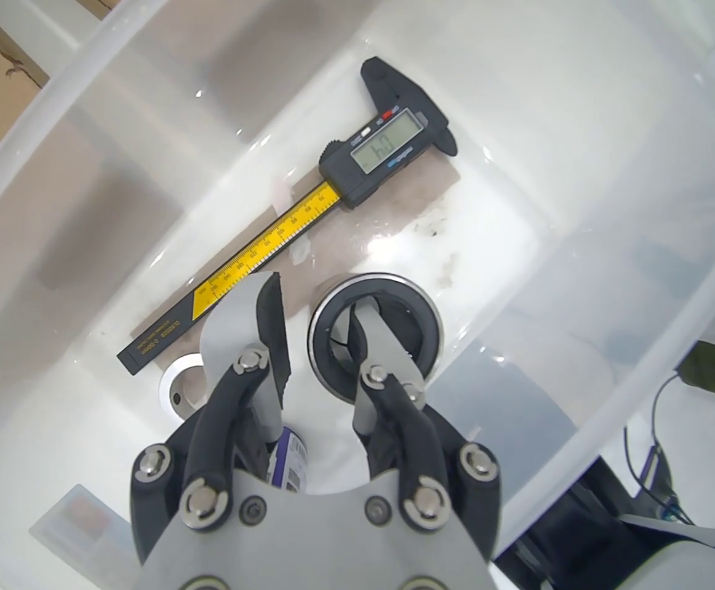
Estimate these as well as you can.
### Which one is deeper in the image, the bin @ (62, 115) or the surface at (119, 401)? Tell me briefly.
It's the surface at (119, 401).

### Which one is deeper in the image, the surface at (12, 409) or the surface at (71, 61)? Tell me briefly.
It's the surface at (12, 409).

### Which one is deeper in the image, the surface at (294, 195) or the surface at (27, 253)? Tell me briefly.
It's the surface at (294, 195).

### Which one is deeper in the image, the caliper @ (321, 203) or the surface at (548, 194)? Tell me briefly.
It's the surface at (548, 194).

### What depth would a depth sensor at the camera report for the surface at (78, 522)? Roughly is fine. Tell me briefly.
Close to 10 cm.

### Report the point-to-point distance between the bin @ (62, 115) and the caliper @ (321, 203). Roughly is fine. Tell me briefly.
It's about 11 cm.

